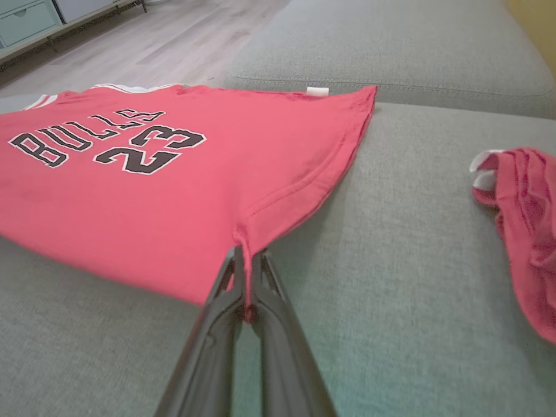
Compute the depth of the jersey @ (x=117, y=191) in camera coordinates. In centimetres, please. Close to 19.2cm.
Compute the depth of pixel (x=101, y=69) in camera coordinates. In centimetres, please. Close to 159.3cm.
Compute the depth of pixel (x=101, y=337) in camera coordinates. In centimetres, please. Close to 14.9cm.
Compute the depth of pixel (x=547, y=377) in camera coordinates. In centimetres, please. Close to 13.7cm.
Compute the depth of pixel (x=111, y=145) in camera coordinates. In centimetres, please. Close to 24.8cm.
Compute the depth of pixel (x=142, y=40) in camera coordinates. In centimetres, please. Close to 193.8cm.
